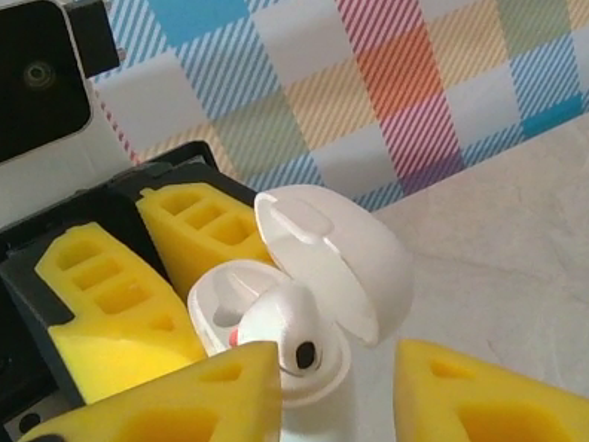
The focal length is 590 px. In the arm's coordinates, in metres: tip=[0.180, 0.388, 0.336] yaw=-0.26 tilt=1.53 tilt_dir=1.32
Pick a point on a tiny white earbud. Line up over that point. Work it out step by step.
Tiny white earbud: at (284, 316)
Going straight down, the gripper lands at: (349, 399)
Offset right in the picture: about -0.007 m
Offset up in the picture: about 0.007 m
Picture right, in the arm's axes = (cos(yaw), sin(yaw)) = (cos(-0.26), sin(-0.26)) = (0.966, -0.257)
Picture up, in the arm's axes = (-sin(yaw), cos(yaw)) = (0.257, 0.966)
Move = offset right * picture right + offset up * picture up = -0.007 * (0.966, -0.257) + 0.007 * (0.257, 0.966) = (-0.005, 0.009) m
New position = tip + move = (0.180, 0.388) + (-0.005, 0.009) = (0.175, 0.397) m
Distance to move = sqrt((-0.005)^2 + 0.009^2) = 0.010 m
Lined up to begin with (within 0.02 m)? 0.010 < 0.02, so yes
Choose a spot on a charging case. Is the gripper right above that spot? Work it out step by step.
Charging case: at (327, 244)
Going straight down, the gripper lands at: (349, 399)
Offset right in the picture: about 0.001 m
Offset up in the picture: about 0.023 m
Picture right, in the arm's axes = (cos(yaw), sin(yaw)) = (cos(-0.26), sin(-0.26)) = (0.966, -0.257)
Picture up, in the arm's axes = (-sin(yaw), cos(yaw)) = (0.257, 0.966)
Move = offset right * picture right + offset up * picture up = 0.001 * (0.966, -0.257) + 0.023 * (0.257, 0.966) = (0.007, 0.022) m
New position = tip + move = (0.180, 0.388) + (0.007, 0.022) = (0.187, 0.410) m
Distance to move = sqrt(0.007^2 + 0.022^2) = 0.023 m
Lined up (within 0.02 m)? 0.023 >= 0.02, so no
